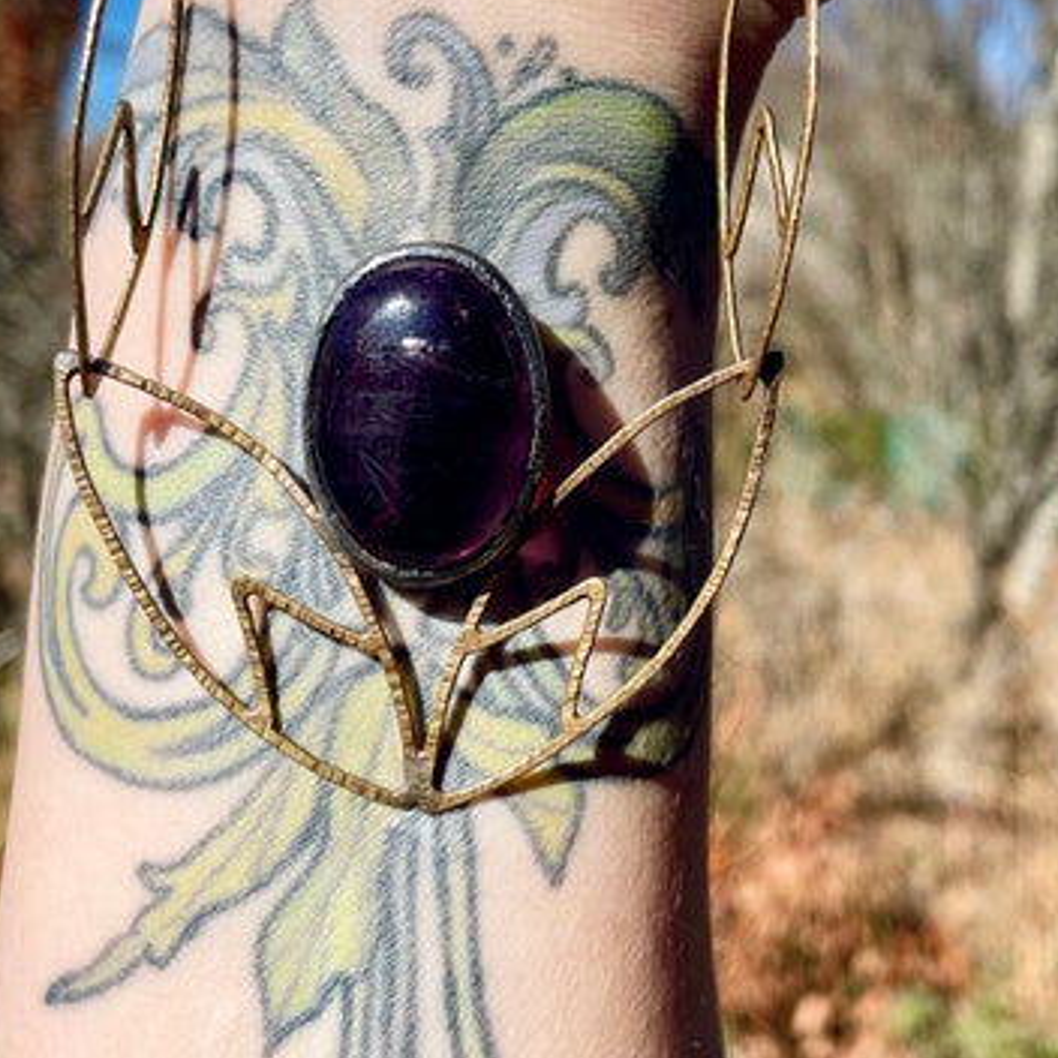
The breadth of the fluorite stone is about 21 millimetres.
A ruler laid along the fluorite stone would read about 31 millimetres.
